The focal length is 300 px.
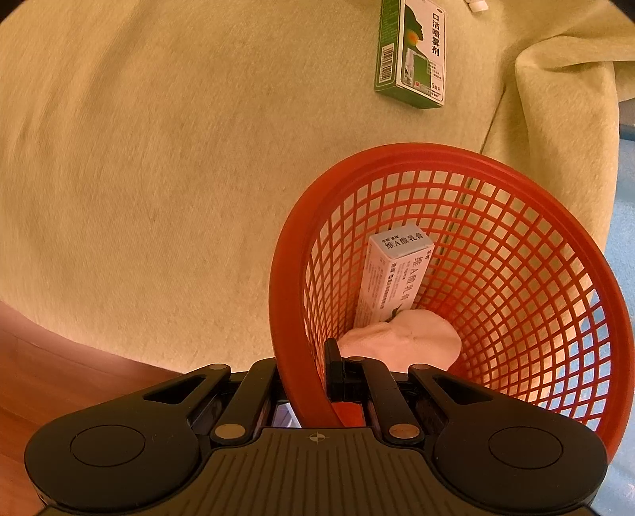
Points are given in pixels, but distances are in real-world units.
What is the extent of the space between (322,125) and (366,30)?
10.4 cm

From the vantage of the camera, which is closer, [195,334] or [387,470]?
[387,470]

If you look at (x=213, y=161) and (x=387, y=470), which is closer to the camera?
(x=387, y=470)

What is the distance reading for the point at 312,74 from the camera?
18.3cm

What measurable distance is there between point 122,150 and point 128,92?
0.041m

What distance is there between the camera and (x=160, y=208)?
17.2cm

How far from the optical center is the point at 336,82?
0.630ft

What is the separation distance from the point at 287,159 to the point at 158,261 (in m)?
0.115

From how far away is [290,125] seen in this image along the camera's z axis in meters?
0.191

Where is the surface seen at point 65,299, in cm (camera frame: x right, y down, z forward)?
(-18.3, 1.5, 15.4)

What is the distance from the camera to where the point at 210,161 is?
177 mm

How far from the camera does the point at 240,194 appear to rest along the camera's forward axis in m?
0.193

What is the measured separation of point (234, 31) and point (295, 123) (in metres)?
0.089

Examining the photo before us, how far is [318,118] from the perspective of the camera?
0.647ft

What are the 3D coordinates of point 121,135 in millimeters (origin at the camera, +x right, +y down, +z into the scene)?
(-128, -93, 144)

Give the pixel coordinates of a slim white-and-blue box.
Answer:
(392, 273)

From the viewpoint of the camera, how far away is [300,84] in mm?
183

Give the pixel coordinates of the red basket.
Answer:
(495, 254)

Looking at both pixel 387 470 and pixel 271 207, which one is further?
pixel 271 207
